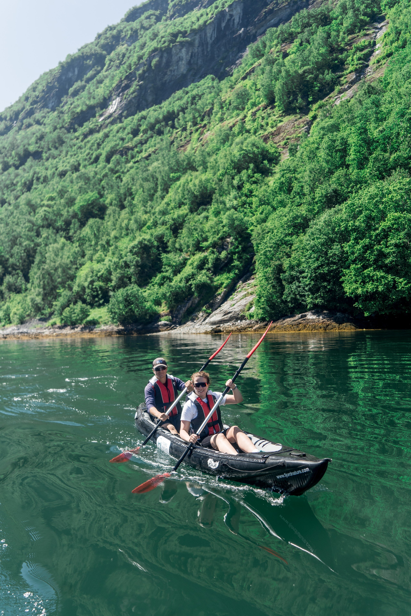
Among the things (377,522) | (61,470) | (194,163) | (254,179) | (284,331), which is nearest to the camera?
(377,522)

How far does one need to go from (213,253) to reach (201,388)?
42.3 meters

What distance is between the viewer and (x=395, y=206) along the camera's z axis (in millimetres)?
27812

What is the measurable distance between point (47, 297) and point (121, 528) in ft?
219

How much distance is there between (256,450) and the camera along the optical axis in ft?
21.1

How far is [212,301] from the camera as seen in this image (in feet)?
151

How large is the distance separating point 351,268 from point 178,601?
28441 millimetres

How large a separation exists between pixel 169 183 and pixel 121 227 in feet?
41.4

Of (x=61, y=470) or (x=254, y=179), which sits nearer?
(x=61, y=470)

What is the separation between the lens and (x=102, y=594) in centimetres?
393

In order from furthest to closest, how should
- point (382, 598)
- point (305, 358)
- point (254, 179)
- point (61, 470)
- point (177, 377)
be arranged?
1. point (254, 179)
2. point (305, 358)
3. point (177, 377)
4. point (61, 470)
5. point (382, 598)

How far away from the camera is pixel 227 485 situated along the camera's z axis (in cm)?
630

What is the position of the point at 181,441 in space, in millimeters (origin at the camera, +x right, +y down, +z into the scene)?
(-484, 2758, 7598)

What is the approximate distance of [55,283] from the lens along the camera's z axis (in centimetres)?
6644

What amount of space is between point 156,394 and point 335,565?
6.29 metres

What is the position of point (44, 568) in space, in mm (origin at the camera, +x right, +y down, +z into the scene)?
(-1922, 3101, 4398)

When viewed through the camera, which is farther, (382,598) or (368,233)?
(368,233)

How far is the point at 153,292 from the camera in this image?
5184 centimetres

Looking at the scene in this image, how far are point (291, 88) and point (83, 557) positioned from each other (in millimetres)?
77583

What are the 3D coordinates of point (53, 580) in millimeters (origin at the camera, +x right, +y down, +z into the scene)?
(-1714, 3078, 4168)

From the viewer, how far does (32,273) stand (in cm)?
7500

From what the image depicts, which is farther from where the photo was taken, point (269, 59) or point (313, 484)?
point (269, 59)

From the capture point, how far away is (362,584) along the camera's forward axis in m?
3.75
